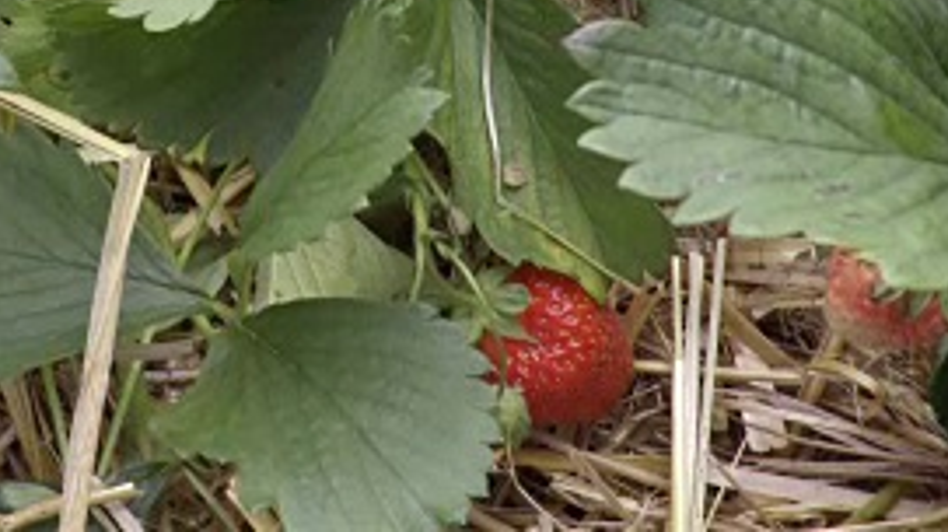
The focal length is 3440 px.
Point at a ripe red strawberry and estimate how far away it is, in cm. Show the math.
Pixel: (564, 351)
Edge pixels: (526, 267), (596, 421)
Size in the image = √((596 − 526)² + (421 − 267)²) = 169 px
True size ≈ 3.5 cm
Distance from the camera = focal length × true size ÷ size in the image = 3440 × 3.5 ÷ 169 = 71.2 cm
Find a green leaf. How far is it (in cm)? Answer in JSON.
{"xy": [830, 106], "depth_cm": 63.6}
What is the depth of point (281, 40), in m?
0.737
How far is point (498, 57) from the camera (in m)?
0.732
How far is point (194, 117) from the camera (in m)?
0.729
